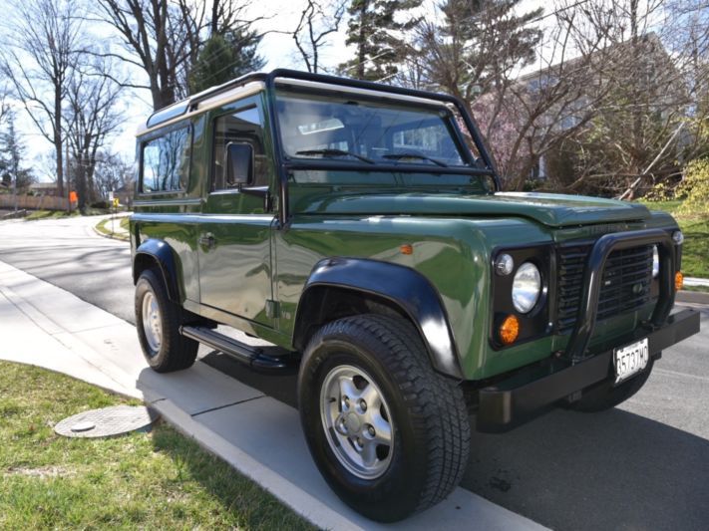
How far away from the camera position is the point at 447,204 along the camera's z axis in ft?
8.64

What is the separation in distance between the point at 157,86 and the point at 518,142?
18110 mm

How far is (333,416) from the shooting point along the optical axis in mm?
2672

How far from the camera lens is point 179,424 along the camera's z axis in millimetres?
3401

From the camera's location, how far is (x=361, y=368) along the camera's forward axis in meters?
2.38

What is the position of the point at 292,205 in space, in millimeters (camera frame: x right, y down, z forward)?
(-335, -324, 3033)

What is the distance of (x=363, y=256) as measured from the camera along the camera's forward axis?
2511 mm

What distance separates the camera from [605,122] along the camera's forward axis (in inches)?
455

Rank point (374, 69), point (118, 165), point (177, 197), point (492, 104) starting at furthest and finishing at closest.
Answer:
point (118, 165) → point (374, 69) → point (492, 104) → point (177, 197)

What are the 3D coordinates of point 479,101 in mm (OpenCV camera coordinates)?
(2792, -3690, 12646)

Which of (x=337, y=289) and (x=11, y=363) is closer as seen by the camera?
(x=337, y=289)

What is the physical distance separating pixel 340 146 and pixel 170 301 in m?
1.94

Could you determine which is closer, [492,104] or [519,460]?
[519,460]

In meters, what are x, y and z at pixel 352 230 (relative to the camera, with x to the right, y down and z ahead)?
(-0.01, -0.16, 2.57)

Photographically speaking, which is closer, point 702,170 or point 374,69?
point 702,170

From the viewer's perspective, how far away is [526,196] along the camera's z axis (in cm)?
319

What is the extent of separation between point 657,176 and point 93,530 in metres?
16.0

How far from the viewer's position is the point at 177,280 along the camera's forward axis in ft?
13.7

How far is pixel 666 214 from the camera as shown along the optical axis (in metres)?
3.15

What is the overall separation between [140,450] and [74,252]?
557 inches

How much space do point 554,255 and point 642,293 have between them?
0.84 metres

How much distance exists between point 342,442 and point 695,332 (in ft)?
6.73

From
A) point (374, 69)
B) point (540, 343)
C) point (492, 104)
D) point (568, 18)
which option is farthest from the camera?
point (374, 69)
